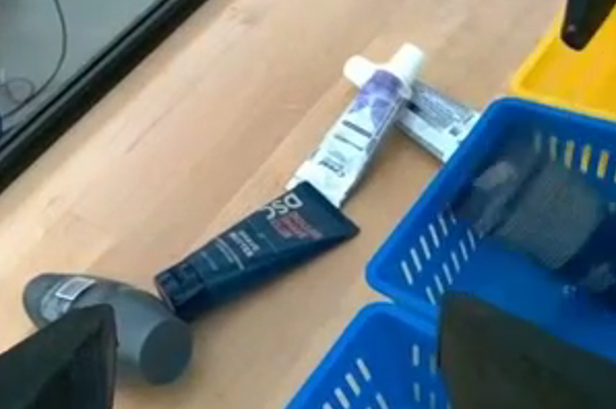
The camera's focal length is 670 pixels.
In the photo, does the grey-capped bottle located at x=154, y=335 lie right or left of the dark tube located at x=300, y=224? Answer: left
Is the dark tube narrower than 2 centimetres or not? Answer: No.
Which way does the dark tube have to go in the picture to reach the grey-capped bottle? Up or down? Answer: down
